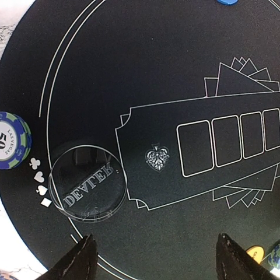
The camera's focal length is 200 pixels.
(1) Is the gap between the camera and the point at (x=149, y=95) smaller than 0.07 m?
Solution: no
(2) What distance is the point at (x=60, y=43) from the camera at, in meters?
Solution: 0.134 m
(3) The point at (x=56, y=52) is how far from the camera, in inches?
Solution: 5.3 in
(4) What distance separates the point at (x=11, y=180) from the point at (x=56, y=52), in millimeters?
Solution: 107 mm
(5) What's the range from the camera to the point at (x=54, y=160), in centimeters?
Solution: 14.1 cm
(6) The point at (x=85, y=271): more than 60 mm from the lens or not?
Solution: yes
